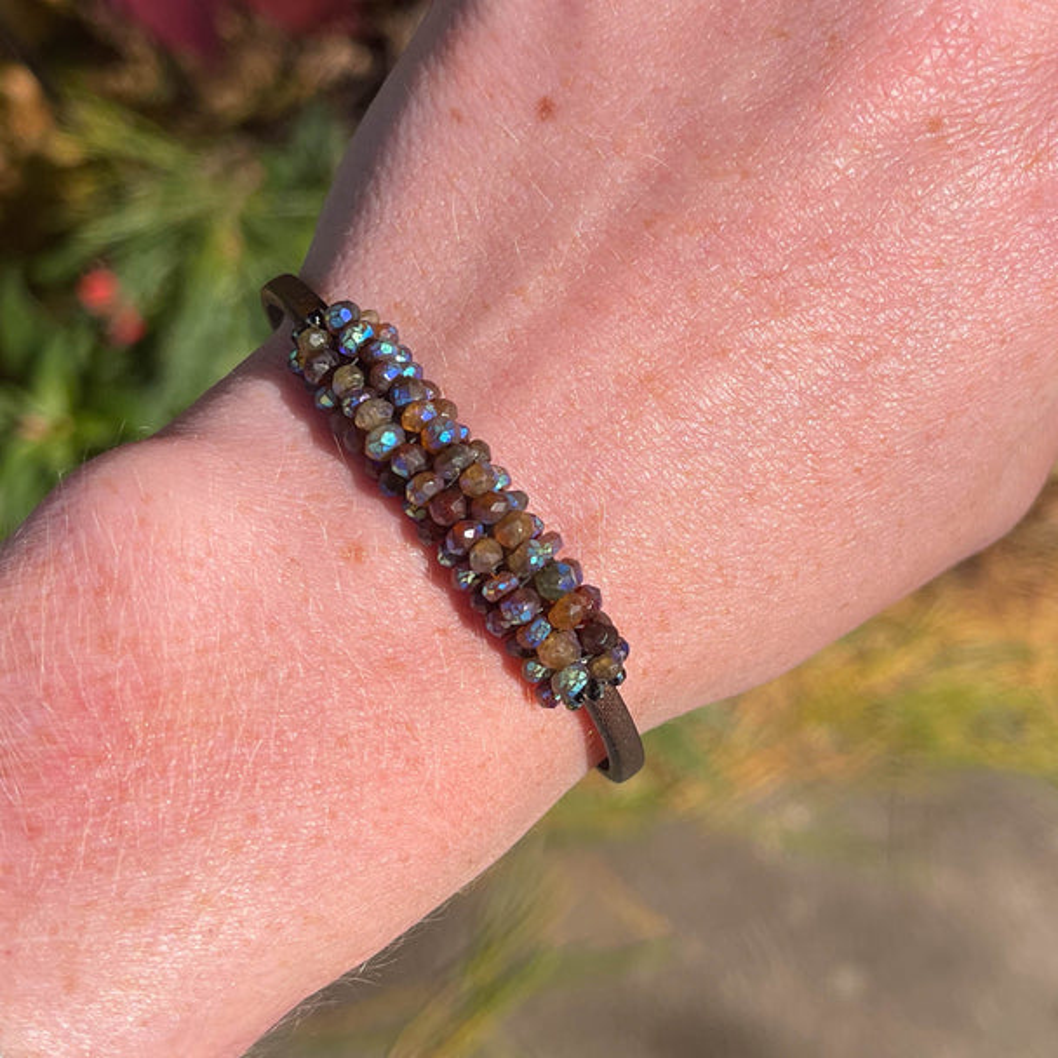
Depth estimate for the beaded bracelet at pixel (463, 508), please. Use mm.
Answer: 179mm
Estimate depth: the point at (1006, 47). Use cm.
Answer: 19.3cm
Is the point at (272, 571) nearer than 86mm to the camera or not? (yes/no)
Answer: no
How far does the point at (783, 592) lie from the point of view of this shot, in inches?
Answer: 7.9in
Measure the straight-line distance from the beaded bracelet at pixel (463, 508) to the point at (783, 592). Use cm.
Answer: 4.2cm
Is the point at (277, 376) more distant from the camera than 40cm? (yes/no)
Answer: no
